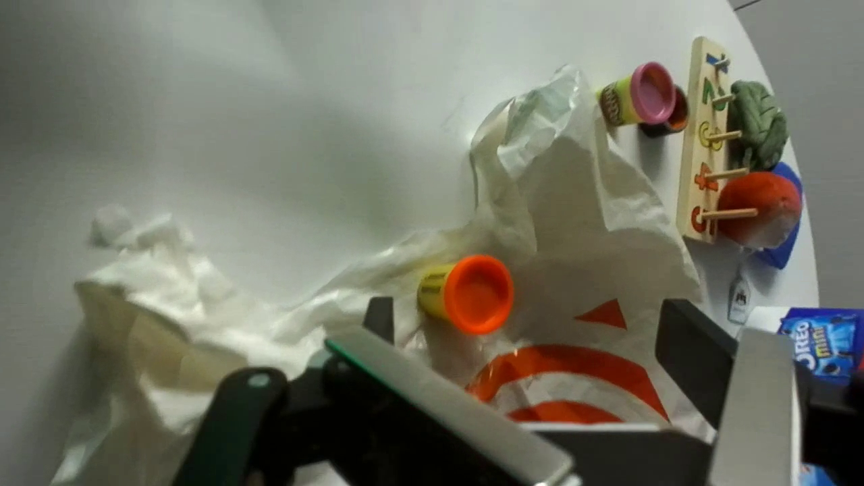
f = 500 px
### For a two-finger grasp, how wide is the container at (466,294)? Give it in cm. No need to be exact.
6

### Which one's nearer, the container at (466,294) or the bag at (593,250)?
container

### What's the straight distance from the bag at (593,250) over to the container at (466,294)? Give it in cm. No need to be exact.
11

